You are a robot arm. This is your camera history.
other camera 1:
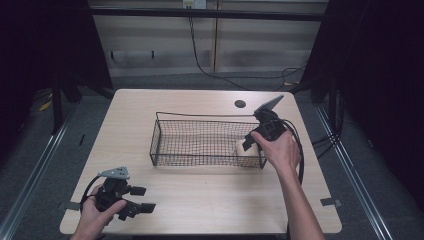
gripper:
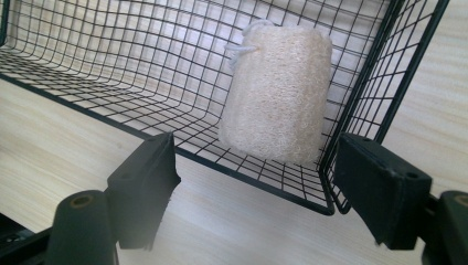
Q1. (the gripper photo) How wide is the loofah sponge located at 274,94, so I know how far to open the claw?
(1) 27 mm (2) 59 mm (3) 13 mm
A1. (2) 59 mm

